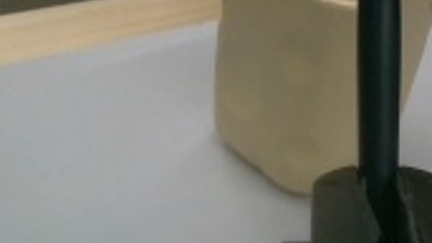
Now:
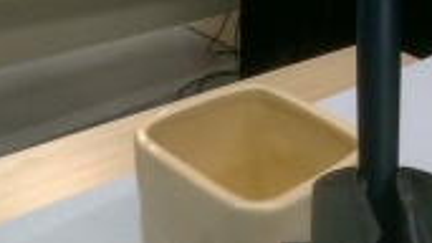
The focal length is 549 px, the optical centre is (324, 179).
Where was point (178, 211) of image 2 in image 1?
[263, 12]
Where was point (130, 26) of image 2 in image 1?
out of view
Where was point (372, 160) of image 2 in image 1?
on the gripper
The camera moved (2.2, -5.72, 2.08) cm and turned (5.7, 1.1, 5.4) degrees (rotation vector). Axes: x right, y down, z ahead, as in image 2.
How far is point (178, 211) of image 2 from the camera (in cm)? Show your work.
Same point in image 1: (263, 12)
Lens distortion: small
With the camera's turn undone = (263, 12) rotated by (-5.7, -1.1, -5.4) degrees = (241, 76)
Shift in y = 76 - 211 = -135 px
Pixels from centre = 76 - 179 = -103 px
Depth = (focal length * move down - pixels from centre * move ahead) / shift = (549 * (-5.72) - (-103) * 2.08) / (-135) = (-3140.28 - (-214.24)) / (-135) = -2926.04 / (-135) = 21.7 cm
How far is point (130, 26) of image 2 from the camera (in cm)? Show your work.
Same point in image 1: out of view, so can't triangulate
Depth by eye ≈ 155.1 cm
